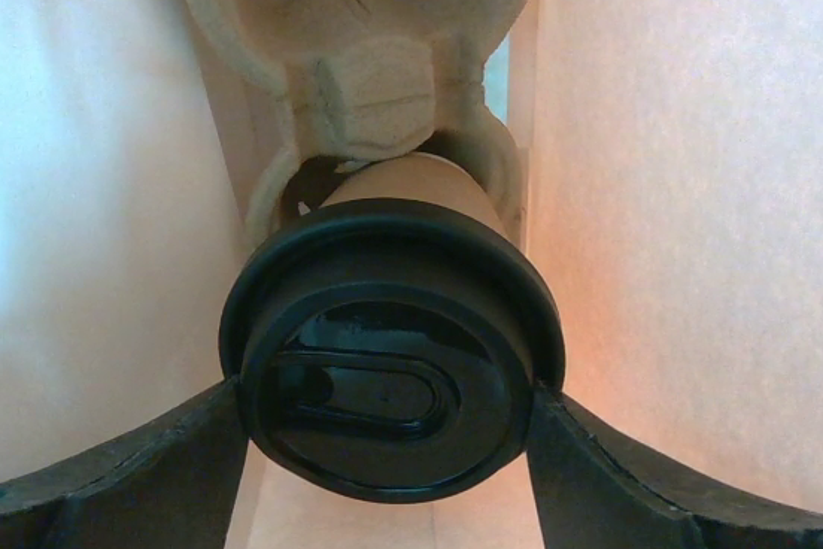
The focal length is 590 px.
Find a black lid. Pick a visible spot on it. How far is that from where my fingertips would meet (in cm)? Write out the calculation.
Where the fingertips would meet: pixel (384, 393), depth ≈ 14.9 cm
Black lid: pixel (385, 357), depth ≈ 13.1 cm
Ahead = object depth - fingertip depth = 13.1 - 14.9 = -1.8 cm
Right of the fingertips ≈ 0.1 cm
Down from the fingertips ≈ -1.0 cm
Distance = sqrt(ahead^2 + right^2 + down^2) = sqrt((-1.8)^2 + 0.1^2 + (-1.0)^2) = 2.1 cm
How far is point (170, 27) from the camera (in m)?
0.20
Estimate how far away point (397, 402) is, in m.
0.14
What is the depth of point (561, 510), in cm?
11.4
